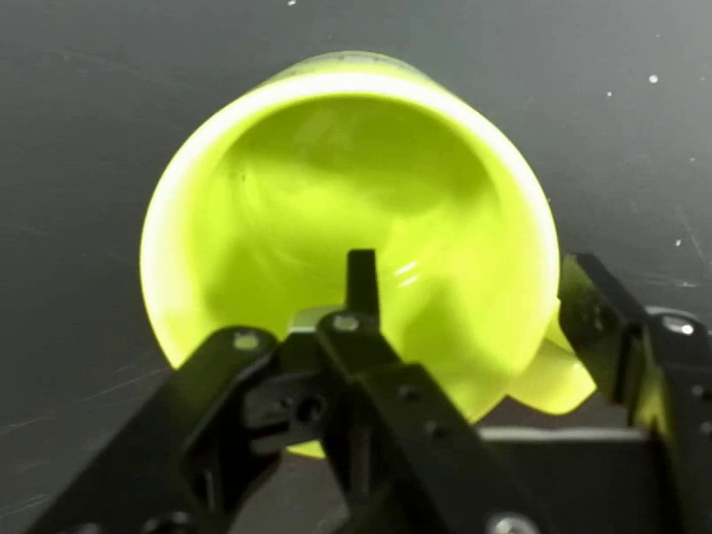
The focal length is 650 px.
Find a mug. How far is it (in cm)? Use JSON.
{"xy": [355, 164], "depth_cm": 21.7}
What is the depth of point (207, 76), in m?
0.21
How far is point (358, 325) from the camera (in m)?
0.12
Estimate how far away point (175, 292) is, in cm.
14.3
